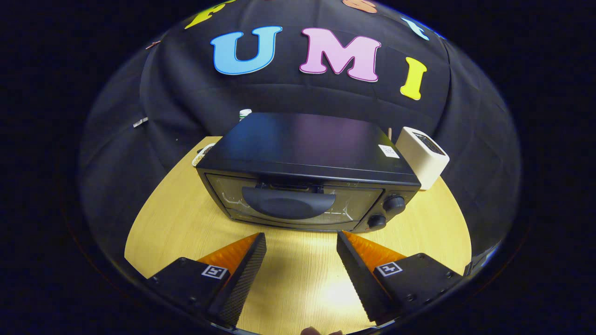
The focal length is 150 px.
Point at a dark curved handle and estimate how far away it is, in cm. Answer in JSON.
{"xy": [288, 203], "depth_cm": 17.3}
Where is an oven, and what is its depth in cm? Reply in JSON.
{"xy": [309, 172], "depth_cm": 17.1}
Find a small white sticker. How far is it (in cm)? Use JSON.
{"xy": [388, 151], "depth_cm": 21.9}
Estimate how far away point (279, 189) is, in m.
0.180
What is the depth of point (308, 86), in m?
0.602
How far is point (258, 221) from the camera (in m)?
0.269
